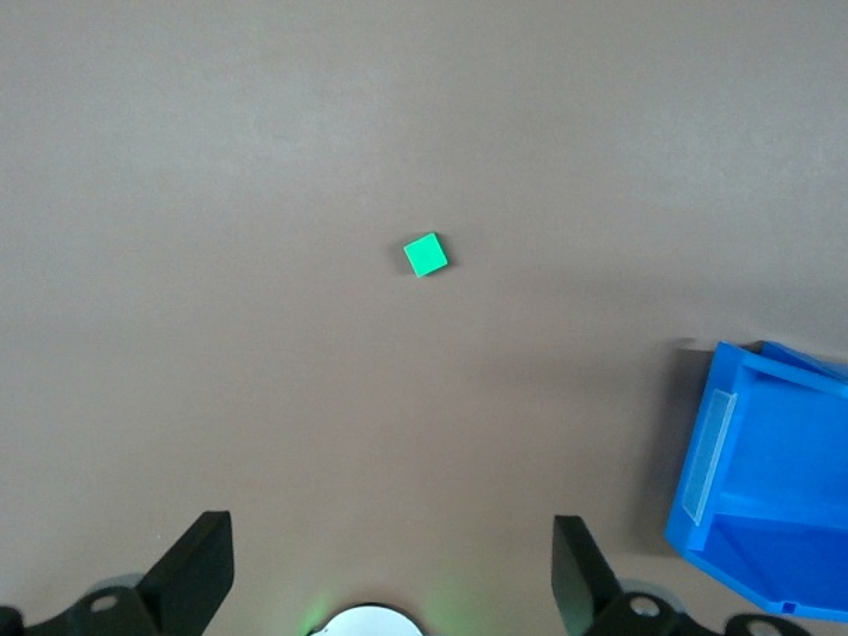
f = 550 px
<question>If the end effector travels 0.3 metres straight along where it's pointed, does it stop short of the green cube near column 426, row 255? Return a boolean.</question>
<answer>true</answer>
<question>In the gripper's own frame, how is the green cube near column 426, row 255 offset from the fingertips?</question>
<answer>0.009 metres to the right, 0.117 metres up, 0.408 metres forward</answer>
